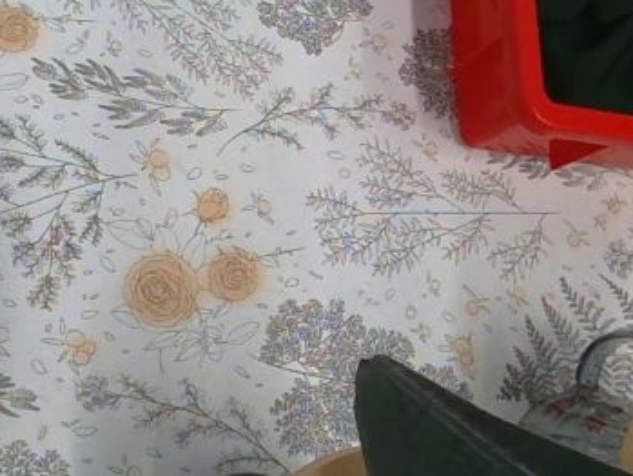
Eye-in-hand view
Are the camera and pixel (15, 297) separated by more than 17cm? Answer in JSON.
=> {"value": true}
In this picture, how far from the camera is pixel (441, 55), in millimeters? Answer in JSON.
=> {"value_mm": 514}
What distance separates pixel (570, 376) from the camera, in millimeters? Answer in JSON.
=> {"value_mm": 496}
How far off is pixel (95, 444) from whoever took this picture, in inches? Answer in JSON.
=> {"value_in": 14.3}
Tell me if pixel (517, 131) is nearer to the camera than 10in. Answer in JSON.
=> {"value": false}
